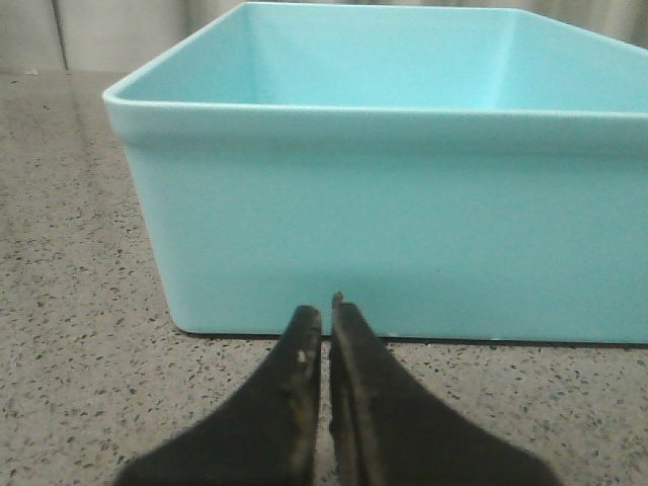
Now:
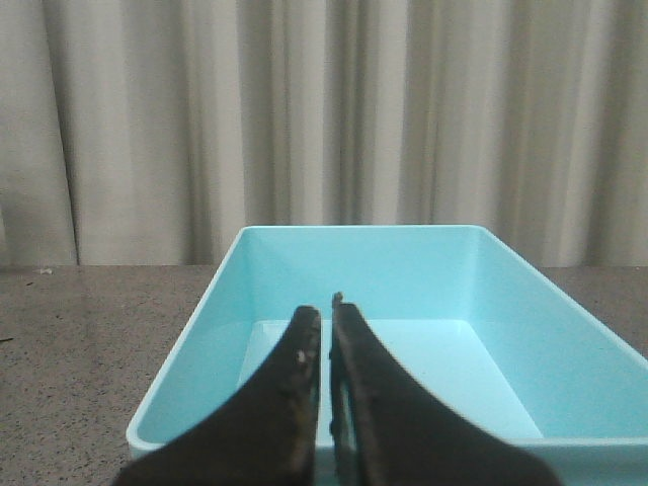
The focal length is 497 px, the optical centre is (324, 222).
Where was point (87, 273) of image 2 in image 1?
[77, 76]
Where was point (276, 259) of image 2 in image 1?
[280, 44]
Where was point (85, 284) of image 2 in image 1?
[74, 84]
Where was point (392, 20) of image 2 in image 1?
out of view
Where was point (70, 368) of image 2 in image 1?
[57, 146]
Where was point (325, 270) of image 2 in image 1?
[335, 60]
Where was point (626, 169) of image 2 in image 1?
out of view
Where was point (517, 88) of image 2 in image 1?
out of view
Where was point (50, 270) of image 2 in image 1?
[35, 72]
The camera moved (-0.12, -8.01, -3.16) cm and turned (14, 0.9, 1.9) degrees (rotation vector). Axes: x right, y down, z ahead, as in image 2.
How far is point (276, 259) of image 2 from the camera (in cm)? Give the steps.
In image 1: (280, 44)
Lens distortion: small
With the camera's turn undone = (280, 44) rotated by (-14, -0.9, -1.9) degrees = (271, 174)
Shift in y = 174 - 259 = -85 px
Pixels from centre = 174 - 222 = -48 px
Depth = (focal length · move down - pixels from centre · move ahead) / shift = (497 · (-8.01) - (-48) · (-3.16)) / (-85) = (-3980.97 - 151.68) / (-85) = -4132.65 / (-85) = 48.6 cm
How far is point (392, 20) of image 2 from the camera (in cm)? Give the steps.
In image 1: out of view, so can't triangulate
Depth by eye ≈ 60.9 cm
